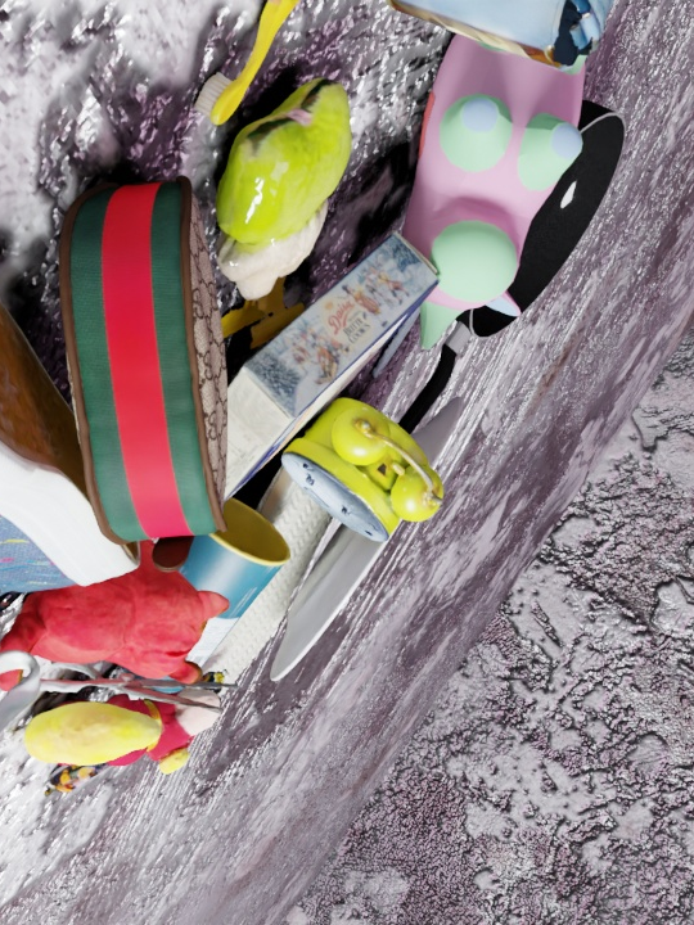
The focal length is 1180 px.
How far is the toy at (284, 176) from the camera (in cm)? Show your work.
Edges: (327, 79), (241, 296)
Physical size ≈ 11.8 cm
Apparent size = √((327 - 241)² + (296 - 79)²) = 233 px
Distance from the camera = focal length · physical size / apparent size = 1180 · 11.8 / 233 = 59.8 cm
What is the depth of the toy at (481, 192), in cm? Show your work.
Edges: (485, 45), (425, 349)
Physical size ≈ 19.3 cm
Apparent size = √((485 - 425)² + (349 - 45)²) = 310 px
Distance from the camera = focal length · physical size / apparent size = 1180 · 19.3 / 310 = 73.5 cm
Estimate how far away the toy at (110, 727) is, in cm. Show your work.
Edges: (25, 731), (212, 724)
Physical size ≈ 12.4 cm
Apparent size = √((212 - 25)² + (731 - 724)²) = 187 px
Distance from the camera = focal length · physical size / apparent size = 1180 · 12.4 / 187 = 78.2 cm
